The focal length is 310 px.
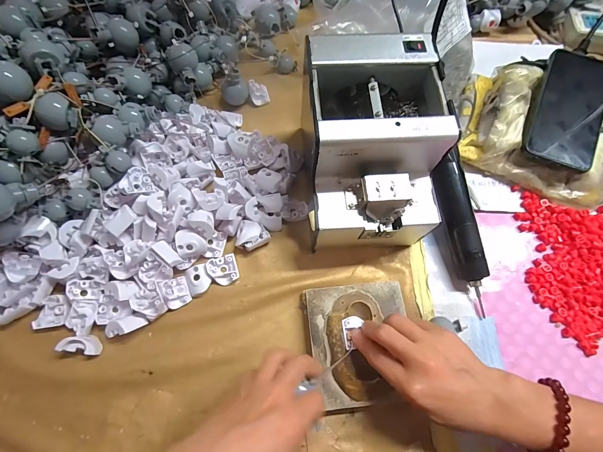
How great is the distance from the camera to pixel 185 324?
34.0cm

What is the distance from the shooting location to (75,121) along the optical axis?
0.344m

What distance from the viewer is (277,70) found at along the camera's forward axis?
48.4cm

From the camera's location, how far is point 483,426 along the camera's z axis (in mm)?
242

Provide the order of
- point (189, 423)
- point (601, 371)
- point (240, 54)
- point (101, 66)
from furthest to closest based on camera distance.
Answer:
point (240, 54) → point (101, 66) → point (601, 371) → point (189, 423)

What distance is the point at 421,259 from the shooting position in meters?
0.377

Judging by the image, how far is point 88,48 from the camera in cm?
41.2

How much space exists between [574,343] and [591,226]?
148 millimetres

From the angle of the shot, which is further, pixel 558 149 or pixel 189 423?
pixel 558 149

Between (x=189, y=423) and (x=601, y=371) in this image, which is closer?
(x=189, y=423)

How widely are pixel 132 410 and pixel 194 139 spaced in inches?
12.71

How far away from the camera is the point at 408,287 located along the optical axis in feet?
1.200

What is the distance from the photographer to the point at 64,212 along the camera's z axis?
35.1cm

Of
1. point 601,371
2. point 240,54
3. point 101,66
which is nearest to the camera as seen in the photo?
point 601,371

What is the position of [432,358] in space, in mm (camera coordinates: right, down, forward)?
(105, 106, 251)

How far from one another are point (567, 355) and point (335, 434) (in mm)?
271

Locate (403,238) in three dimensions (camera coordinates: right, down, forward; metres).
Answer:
(0.124, 0.016, 0.384)

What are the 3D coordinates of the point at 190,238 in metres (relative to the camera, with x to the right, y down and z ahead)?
(-0.123, 0.014, 0.345)

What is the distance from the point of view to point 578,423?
0.767ft

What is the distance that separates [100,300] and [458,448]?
15.78 inches

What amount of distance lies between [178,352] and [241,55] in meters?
0.436

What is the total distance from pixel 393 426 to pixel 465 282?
0.574 feet
